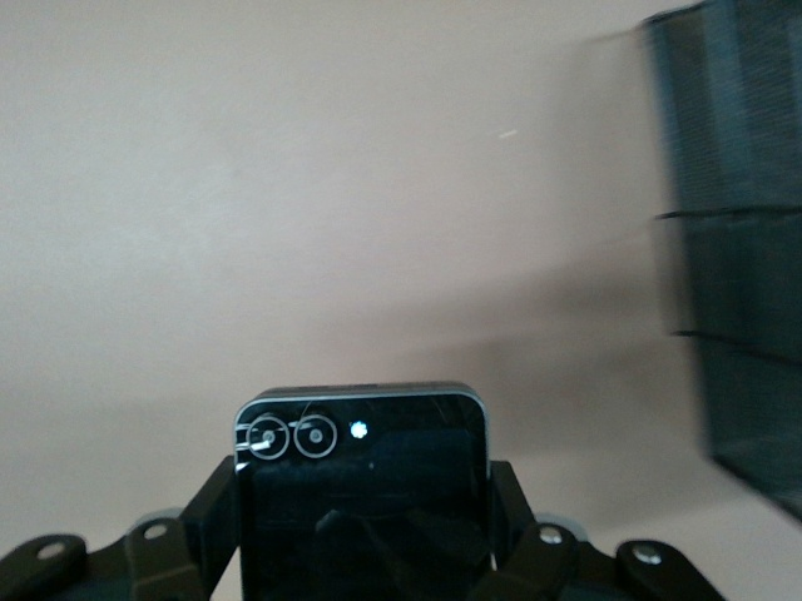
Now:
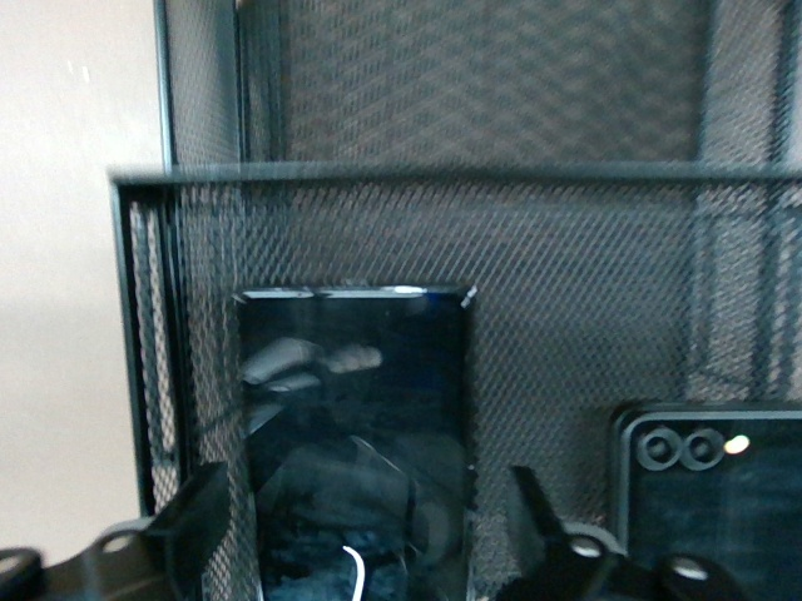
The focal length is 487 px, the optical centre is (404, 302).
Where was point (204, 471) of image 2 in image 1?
on the gripper
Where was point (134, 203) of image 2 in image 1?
moved
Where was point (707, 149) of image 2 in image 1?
out of view
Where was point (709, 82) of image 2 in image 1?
out of view
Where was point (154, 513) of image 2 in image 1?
on the gripper
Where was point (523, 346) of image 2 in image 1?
out of view
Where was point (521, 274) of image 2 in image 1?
out of view
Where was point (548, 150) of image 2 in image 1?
out of view
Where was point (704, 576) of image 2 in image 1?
on the gripper
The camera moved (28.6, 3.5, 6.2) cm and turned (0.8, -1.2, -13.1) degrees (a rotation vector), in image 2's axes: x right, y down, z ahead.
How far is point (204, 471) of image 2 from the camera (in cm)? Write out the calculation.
Same point in image 1: it moves with the camera, so can't triangulate
Depth by eye: about 14.1 cm
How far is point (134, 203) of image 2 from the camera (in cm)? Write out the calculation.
Same point in image 1: it moved, so can't triangulate
Depth by eye: about 13.6 cm
